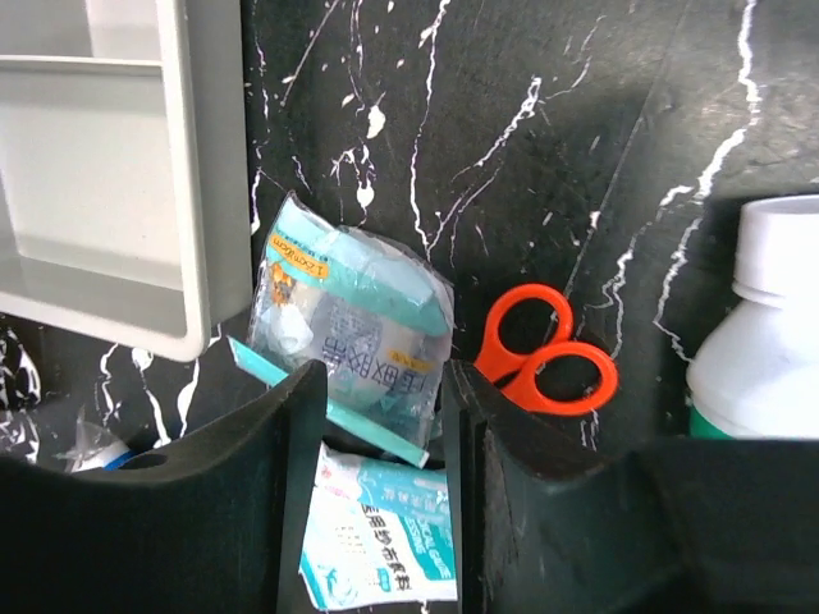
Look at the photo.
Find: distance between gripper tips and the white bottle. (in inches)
Approximately 4 inches
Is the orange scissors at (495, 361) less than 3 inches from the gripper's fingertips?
Yes
